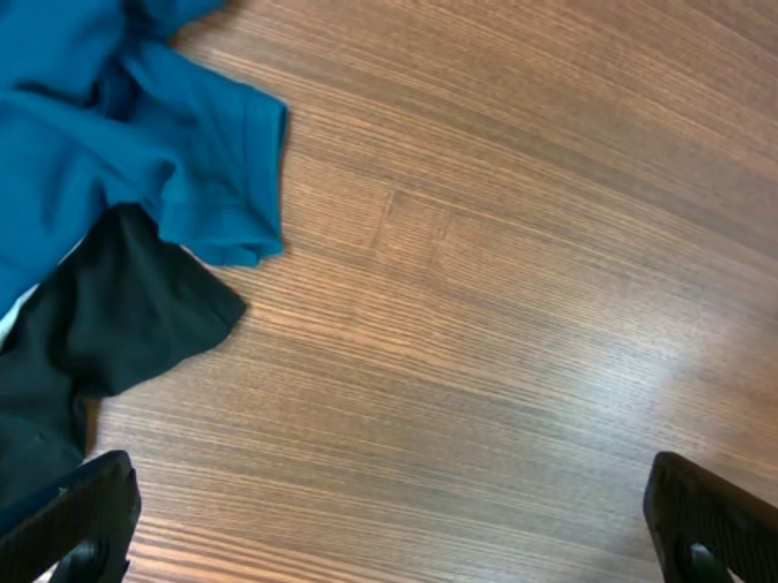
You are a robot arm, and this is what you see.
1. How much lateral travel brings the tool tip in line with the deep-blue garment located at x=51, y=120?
154 mm to the left
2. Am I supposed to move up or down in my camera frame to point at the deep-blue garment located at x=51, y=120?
Up
